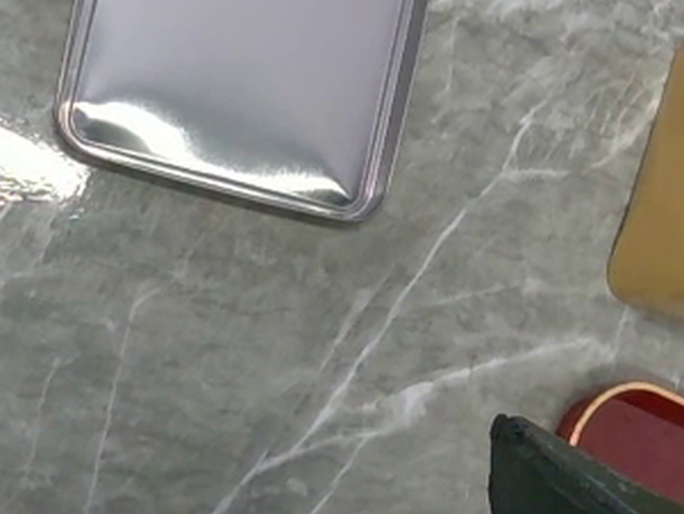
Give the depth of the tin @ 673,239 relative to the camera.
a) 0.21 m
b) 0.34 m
b
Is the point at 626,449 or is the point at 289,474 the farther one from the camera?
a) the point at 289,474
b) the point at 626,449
b
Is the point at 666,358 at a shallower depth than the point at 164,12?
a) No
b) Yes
a
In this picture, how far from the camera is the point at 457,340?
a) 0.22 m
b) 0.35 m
b
